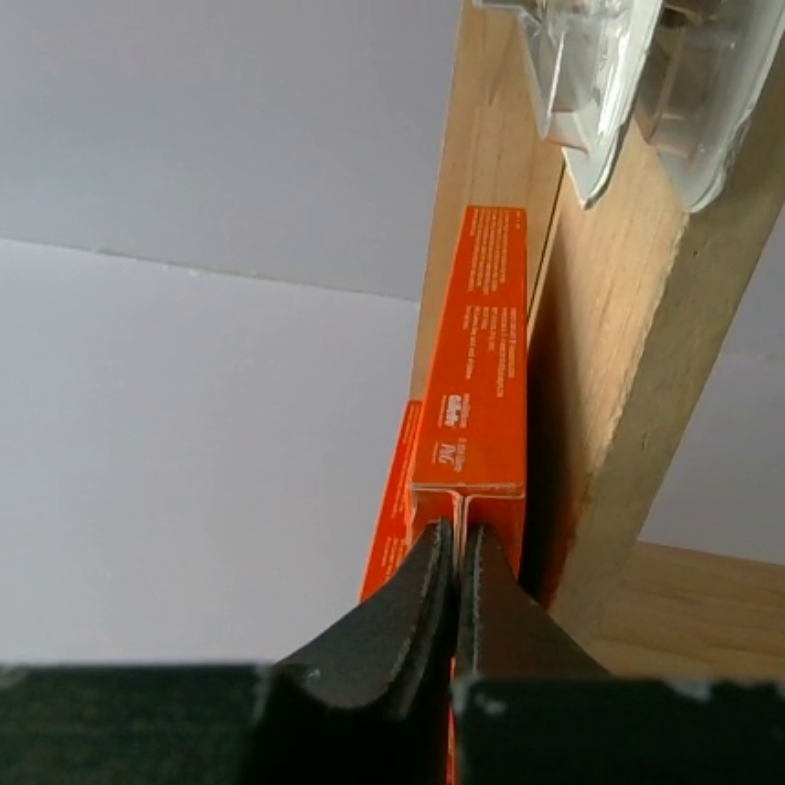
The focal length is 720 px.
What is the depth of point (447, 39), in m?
0.418
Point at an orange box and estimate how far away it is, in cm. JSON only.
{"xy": [467, 480], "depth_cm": 13.9}
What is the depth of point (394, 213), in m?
0.531
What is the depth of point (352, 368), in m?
0.579
